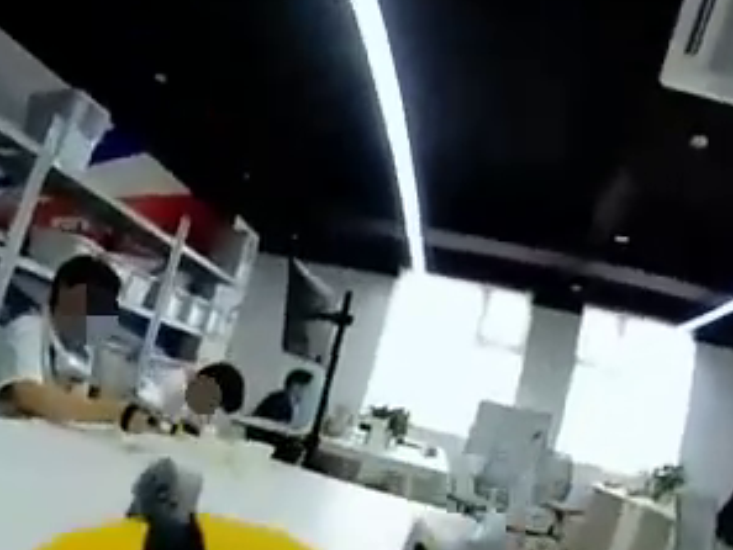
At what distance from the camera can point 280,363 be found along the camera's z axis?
218.95 inches

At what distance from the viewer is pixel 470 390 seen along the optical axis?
5877mm

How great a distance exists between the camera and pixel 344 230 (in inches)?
236.88

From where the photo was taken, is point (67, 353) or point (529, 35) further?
point (529, 35)

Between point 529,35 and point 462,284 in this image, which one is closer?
point 529,35

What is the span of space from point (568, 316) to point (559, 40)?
4.073m

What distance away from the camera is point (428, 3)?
8.318ft

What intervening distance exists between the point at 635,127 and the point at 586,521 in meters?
3.729

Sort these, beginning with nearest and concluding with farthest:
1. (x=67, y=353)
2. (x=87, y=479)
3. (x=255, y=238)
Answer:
1. (x=87, y=479)
2. (x=67, y=353)
3. (x=255, y=238)

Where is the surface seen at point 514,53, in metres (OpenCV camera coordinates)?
(0.945, -1.255, 2.790)

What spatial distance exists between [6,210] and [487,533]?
2.913m

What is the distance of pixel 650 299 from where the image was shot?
5724 millimetres

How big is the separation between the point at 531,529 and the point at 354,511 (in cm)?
430.0

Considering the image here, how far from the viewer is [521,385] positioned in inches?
230.18

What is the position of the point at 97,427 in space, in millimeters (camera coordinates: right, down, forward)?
(-811, 487, 1408)

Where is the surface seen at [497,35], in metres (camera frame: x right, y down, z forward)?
(0.822, -1.309, 2.681)

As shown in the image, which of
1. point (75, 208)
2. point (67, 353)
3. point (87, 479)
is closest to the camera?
point (87, 479)

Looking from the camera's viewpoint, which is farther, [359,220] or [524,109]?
[359,220]

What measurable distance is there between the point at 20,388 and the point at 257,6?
237.1 centimetres

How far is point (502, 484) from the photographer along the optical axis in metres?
5.070

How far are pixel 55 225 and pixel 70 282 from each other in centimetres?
162.3

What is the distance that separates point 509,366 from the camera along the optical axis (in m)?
5.915

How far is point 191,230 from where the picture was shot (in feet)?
15.002
